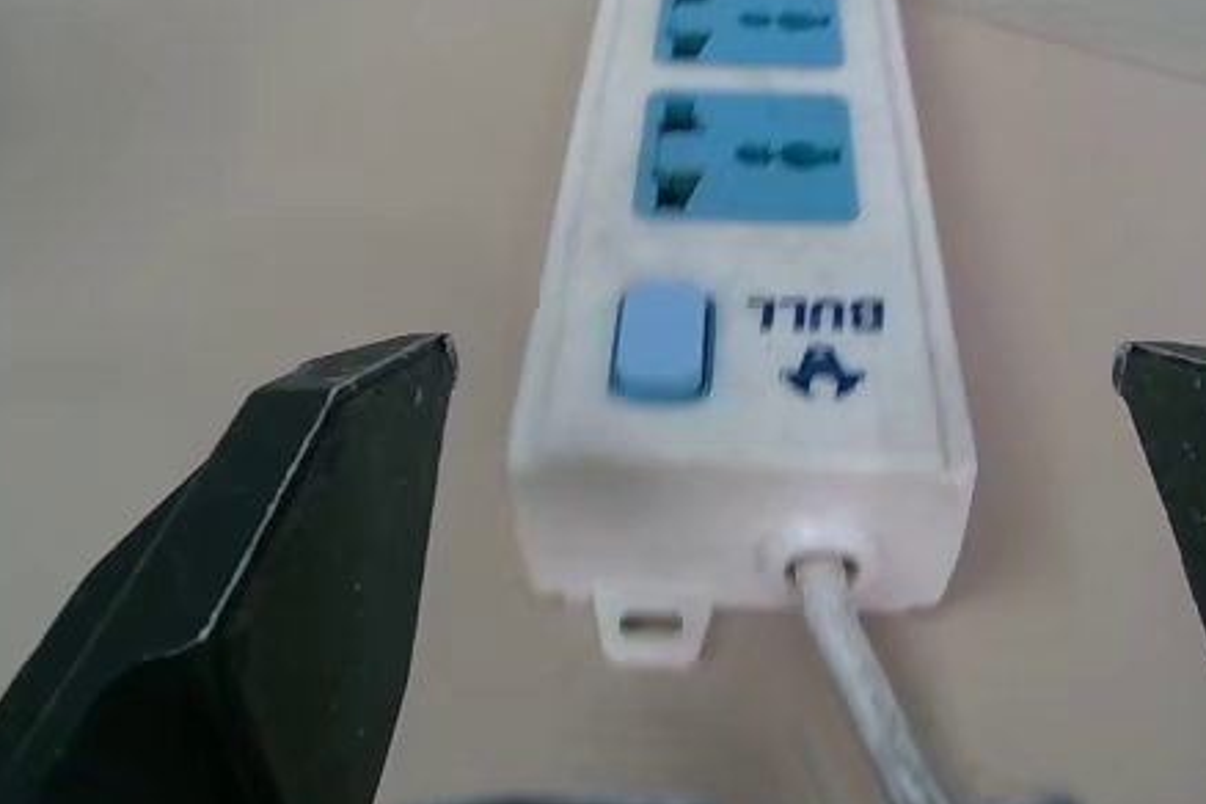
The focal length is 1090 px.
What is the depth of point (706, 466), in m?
0.137
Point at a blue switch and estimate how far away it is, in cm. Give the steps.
Position in the image: (664, 318)
Edge pixels: (615, 339), (709, 343)
Span in pixels = sqrt((709 - 615)^2 + (343 - 339)^2) = 94 px
Actual span: about 1.3 cm
Depth = focal length * actual span / span in pixels = 1090 * 1.3 / 94 = 15.1 cm
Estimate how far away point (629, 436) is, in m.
0.139
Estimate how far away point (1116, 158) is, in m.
0.236
